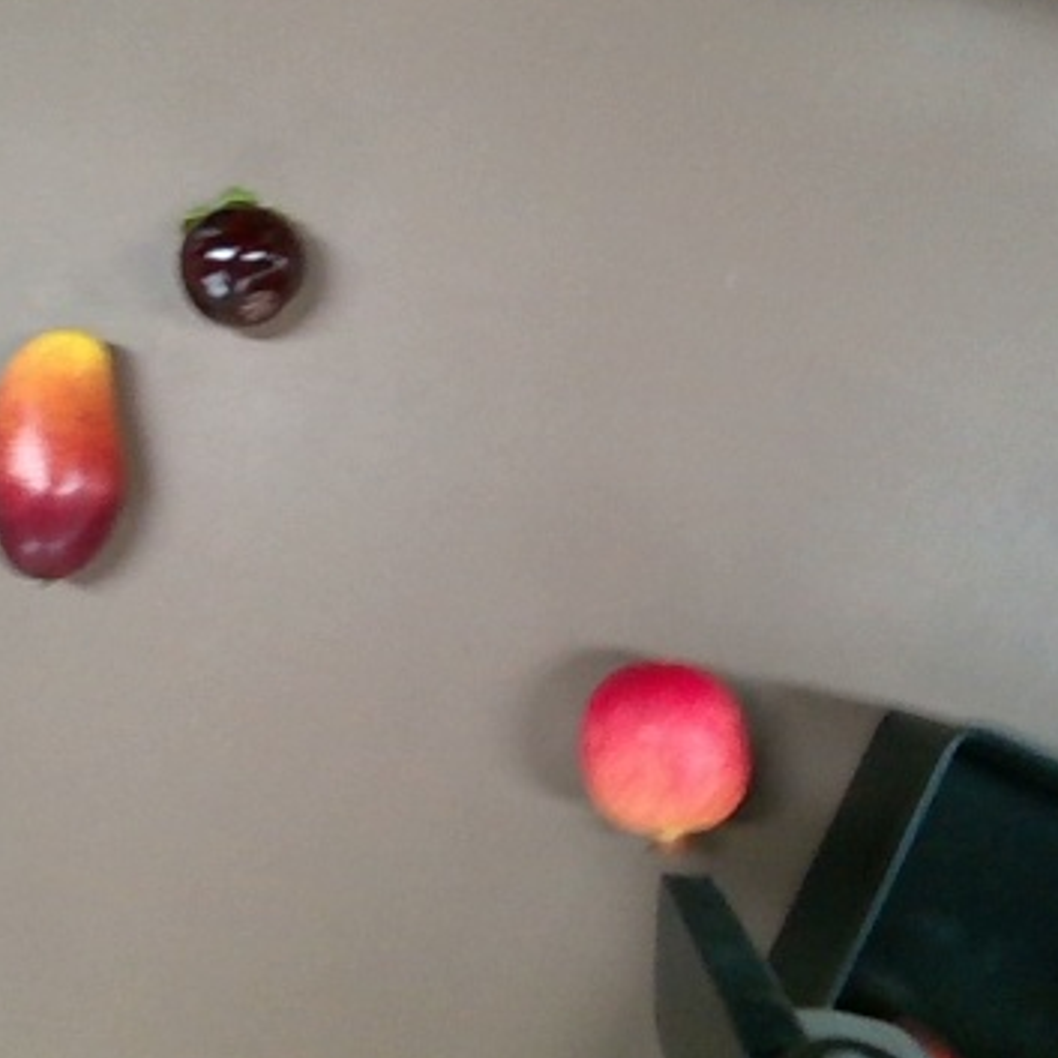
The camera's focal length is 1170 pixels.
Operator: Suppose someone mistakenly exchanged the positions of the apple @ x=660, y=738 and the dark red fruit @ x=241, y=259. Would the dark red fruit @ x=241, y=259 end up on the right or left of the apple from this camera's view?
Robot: right
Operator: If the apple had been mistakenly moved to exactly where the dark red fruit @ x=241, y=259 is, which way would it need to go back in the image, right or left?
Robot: right
